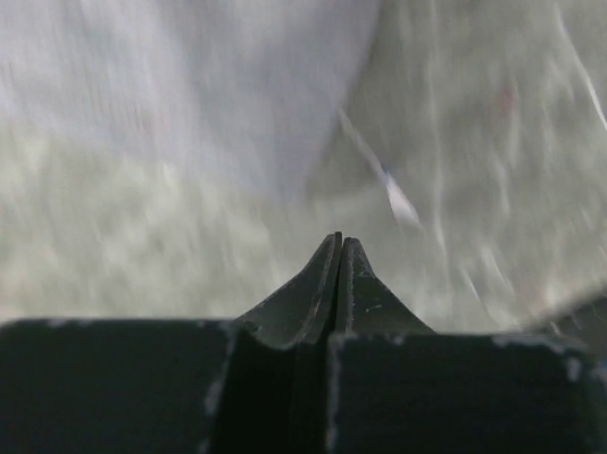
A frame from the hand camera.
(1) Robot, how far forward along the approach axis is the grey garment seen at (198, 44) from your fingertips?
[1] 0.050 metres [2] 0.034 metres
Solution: 2
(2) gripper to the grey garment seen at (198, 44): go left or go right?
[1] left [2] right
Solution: 1
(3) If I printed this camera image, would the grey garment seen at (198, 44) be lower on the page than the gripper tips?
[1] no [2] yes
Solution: 1
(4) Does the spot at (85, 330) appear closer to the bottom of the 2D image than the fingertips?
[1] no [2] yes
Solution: 2
